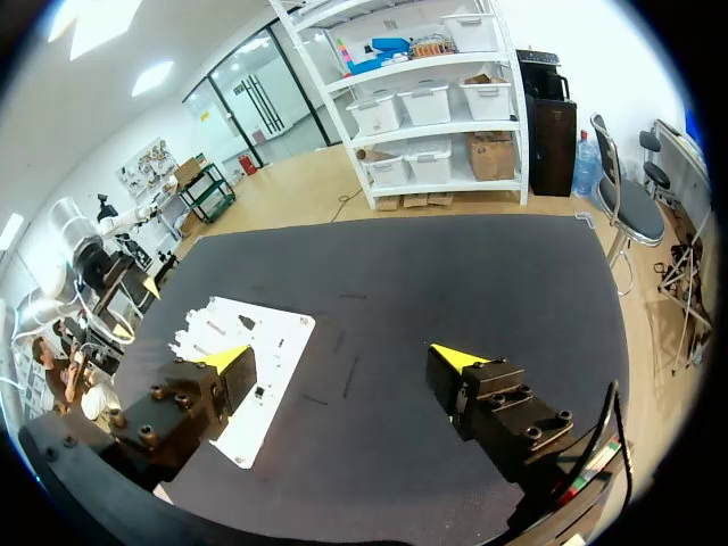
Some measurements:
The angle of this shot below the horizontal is 45 deg.
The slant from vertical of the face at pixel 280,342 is 87 deg.
